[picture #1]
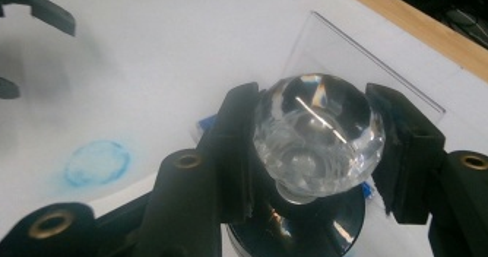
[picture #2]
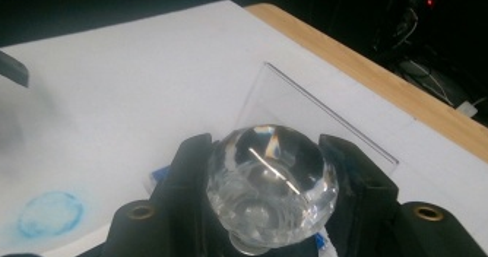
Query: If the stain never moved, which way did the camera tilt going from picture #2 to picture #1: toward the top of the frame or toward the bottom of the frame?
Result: toward the bottom of the frame
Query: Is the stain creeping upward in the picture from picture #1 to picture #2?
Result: no
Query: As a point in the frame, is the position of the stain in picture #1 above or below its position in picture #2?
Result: above
